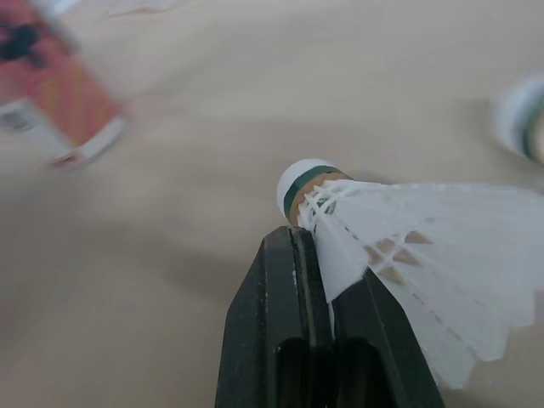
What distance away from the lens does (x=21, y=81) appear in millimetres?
192

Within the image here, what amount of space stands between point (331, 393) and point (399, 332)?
0.017 m

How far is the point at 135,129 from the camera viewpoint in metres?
0.251

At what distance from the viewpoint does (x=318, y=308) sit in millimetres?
63

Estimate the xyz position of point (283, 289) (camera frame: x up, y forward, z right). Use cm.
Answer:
(-1.6, 6.5, 0.2)

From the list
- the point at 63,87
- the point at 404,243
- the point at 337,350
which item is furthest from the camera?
the point at 63,87

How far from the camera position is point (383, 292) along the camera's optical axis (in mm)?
66

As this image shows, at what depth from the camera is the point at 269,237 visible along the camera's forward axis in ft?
0.271

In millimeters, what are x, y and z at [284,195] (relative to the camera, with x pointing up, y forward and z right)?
(4, 115, 4)

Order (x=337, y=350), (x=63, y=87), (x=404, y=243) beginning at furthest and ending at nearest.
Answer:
(x=63, y=87)
(x=404, y=243)
(x=337, y=350)

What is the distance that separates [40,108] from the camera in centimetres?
20.5

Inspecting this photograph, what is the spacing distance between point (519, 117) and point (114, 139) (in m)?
0.239

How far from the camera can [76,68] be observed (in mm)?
208

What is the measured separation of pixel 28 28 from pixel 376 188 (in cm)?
20.8

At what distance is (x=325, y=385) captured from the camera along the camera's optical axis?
0.199 ft

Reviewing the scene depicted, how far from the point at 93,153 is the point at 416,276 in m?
0.226

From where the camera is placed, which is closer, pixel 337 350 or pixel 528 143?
pixel 337 350

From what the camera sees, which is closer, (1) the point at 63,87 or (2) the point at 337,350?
(2) the point at 337,350

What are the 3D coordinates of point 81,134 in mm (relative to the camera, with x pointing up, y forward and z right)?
(49, 224, -130)

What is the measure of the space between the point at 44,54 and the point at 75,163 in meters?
0.075

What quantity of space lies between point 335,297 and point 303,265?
0.010 m

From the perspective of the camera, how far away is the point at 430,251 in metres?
0.099
